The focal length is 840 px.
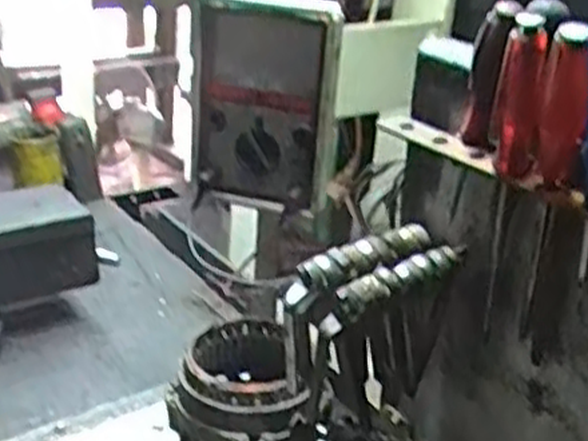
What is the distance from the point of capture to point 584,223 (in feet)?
1.651

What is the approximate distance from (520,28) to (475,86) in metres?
0.068

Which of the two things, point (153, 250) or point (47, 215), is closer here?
point (47, 215)

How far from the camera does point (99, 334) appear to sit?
3.504ft

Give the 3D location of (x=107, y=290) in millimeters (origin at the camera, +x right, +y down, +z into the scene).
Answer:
(-243, 91, 1091)

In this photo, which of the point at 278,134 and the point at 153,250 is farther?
the point at 153,250

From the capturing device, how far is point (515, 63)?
0.495m

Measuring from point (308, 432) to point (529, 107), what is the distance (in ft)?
1.118

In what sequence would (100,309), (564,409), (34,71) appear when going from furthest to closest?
(34,71) > (100,309) > (564,409)

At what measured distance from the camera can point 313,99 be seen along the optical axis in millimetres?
698

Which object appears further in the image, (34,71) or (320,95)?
(34,71)

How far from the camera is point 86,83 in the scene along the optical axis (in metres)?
2.463

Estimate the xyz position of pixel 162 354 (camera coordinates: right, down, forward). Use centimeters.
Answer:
(-17.2, 17.6, 109.8)

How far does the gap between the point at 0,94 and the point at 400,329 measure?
1693 mm

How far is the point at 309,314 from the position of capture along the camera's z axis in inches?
23.78

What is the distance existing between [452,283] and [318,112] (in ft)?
0.615

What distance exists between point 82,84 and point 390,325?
6.388 feet

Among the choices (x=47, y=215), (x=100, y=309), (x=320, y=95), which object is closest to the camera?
(x=320, y=95)

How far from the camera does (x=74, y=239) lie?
0.987 metres

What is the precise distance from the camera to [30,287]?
100.0 centimetres

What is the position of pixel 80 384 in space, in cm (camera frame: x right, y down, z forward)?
(-25.7, 19.8, 101.1)

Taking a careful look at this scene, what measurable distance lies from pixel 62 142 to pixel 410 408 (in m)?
0.725

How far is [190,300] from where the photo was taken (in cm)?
114.2
